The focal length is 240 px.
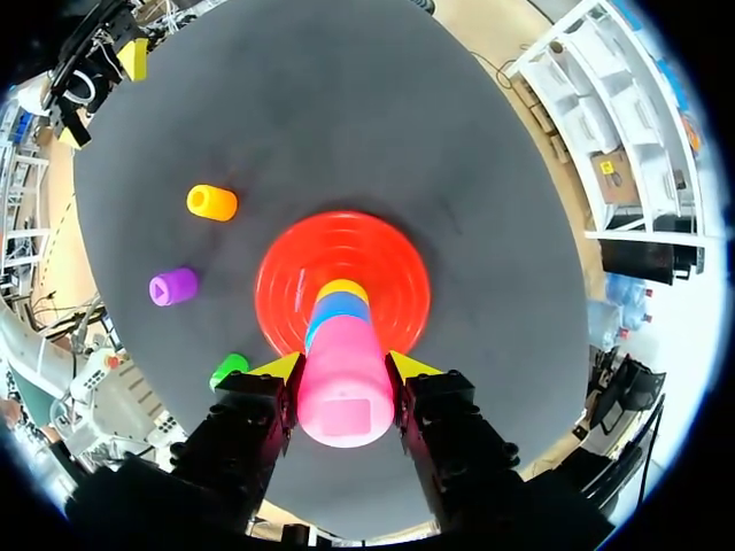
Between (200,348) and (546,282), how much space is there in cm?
44.2

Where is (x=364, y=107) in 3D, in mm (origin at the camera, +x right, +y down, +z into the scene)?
(11, -170, 216)

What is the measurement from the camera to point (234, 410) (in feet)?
0.213

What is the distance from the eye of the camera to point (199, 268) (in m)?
0.232

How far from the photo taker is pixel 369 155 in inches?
8.77

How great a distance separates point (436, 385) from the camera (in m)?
0.077

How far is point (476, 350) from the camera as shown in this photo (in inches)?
9.79

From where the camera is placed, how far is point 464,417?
0.062 meters

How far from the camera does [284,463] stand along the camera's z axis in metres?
0.264

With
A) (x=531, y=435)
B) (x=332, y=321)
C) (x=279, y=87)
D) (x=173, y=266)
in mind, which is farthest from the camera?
(x=531, y=435)

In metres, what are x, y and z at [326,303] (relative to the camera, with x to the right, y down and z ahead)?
(-0.018, 0.023, 0.159)

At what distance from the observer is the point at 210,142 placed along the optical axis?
0.709 ft

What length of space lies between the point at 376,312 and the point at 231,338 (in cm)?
16.4

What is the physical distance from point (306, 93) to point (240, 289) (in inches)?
8.88

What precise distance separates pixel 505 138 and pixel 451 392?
29.0 centimetres

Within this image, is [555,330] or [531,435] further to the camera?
[531,435]

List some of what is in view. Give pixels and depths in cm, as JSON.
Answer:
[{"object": "blue cylinder", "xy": [339, 311], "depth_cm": 13.8}, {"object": "pink cylinder", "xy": [342, 400], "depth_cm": 7.8}]

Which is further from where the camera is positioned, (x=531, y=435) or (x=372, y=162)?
(x=531, y=435)
